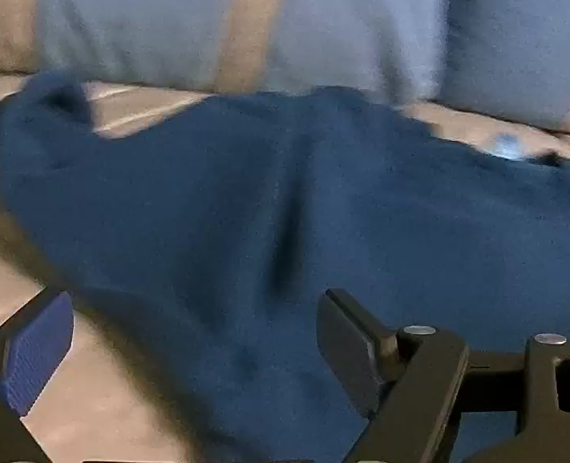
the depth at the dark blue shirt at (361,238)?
37.2cm
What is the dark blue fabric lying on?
The dark blue fabric is lying on a beige surface.
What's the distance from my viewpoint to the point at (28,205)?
30.1cm
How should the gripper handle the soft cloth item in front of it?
It should pinch a fold of the cloth gently and lift it slowly to avoid snagging or dragging it.
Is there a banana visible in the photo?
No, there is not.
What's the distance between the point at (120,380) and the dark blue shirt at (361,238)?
17.2cm
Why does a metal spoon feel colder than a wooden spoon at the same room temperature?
Metal conducts heat away from the hand faster than wood does.
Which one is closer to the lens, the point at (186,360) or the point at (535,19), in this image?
The point at (186,360)
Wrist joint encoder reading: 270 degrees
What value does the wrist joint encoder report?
The wrist joint encoder reports 270 degrees.
